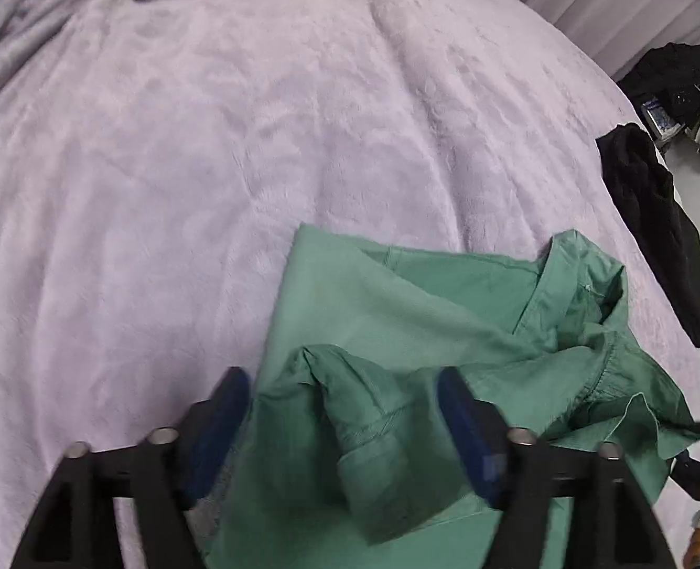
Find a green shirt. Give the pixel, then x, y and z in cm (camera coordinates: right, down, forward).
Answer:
(392,326), at (2.6, 2.5, 19.5)

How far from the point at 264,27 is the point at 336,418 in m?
0.39

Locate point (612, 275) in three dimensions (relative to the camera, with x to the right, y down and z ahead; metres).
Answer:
(0.273, -0.009, 0.256)

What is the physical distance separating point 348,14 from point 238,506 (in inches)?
20.14

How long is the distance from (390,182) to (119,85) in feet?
0.92

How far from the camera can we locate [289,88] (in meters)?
0.24

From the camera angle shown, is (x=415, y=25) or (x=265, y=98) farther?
(x=415, y=25)

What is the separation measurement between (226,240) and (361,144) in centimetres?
12.7

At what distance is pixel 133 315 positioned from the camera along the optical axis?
167 mm

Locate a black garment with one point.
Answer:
[655,221]

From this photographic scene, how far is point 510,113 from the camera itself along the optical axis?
0.34m

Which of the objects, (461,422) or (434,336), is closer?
(461,422)

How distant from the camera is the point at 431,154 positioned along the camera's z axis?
0.854 feet

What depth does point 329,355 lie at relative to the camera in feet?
0.52

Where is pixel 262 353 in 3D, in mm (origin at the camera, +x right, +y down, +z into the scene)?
(-50, 40, 179)

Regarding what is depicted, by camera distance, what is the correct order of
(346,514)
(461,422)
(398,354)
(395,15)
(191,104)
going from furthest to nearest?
(395,15)
(191,104)
(398,354)
(346,514)
(461,422)

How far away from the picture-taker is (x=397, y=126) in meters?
0.26

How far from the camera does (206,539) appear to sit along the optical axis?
0.442 feet

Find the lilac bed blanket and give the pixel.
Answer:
(156, 164)

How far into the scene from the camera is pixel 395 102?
27.1cm
